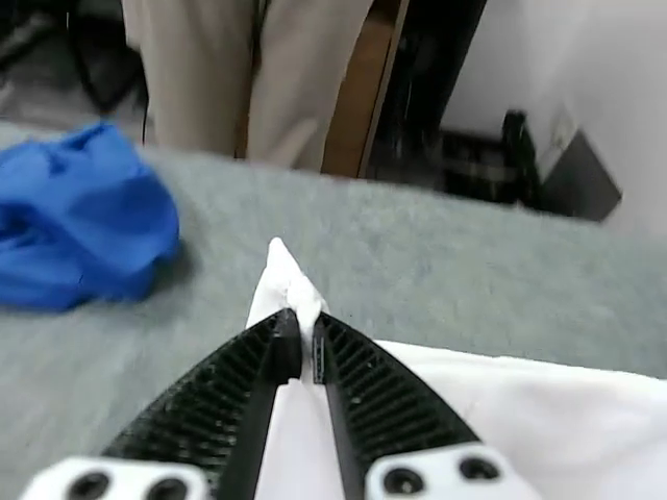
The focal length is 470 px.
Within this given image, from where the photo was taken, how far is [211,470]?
0.252 feet

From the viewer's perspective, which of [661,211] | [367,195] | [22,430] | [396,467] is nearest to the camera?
[396,467]

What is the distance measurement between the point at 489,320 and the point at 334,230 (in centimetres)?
13.7

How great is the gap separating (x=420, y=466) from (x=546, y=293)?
318 millimetres

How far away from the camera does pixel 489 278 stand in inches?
14.17

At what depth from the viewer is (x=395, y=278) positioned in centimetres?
35.6

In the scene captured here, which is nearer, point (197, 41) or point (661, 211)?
point (197, 41)

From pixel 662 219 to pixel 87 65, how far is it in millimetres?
1564

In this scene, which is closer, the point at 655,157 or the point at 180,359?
the point at 180,359

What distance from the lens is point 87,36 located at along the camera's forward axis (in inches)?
60.69

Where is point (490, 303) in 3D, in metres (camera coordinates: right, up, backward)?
(0.122, -0.042, -0.344)

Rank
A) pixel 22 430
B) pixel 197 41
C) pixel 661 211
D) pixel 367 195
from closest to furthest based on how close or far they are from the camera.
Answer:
pixel 22 430 → pixel 367 195 → pixel 197 41 → pixel 661 211

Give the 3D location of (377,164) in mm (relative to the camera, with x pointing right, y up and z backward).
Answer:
(143, 206, -1204)

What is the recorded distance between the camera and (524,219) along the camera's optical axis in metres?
0.409

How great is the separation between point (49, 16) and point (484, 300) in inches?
64.60

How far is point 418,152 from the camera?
1243 millimetres

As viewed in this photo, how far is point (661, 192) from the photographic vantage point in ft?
2.458

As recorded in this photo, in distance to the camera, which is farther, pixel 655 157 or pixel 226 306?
pixel 655 157

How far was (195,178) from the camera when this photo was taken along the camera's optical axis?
0.425 metres

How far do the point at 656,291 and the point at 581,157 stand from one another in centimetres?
68.0

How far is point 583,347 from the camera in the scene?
1.057 ft

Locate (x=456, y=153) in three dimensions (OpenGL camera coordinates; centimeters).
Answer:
(35.3, 23.9, -123.7)

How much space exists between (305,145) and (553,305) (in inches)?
15.91
